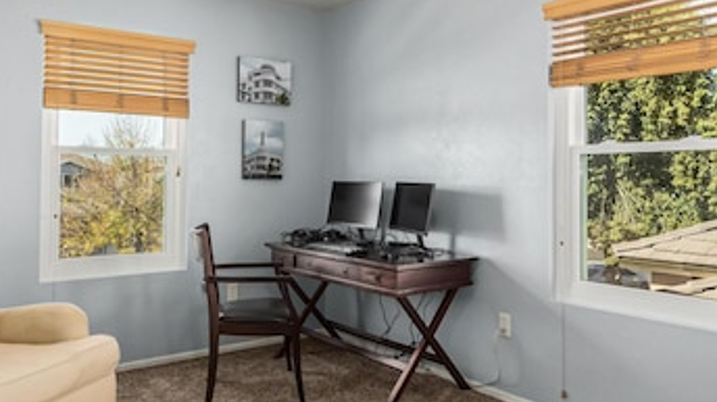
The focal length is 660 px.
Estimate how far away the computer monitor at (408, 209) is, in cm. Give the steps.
Opposite edges: (432, 183), (421, 245)
Real span ~ 37.9 cm
Span in pixels = sqrt((432 - 421)**2 + (245 - 183)**2) = 63 px
Depth = focal length * real span / span in pixels = 660 * 37.9 / 63 = 397.0 cm
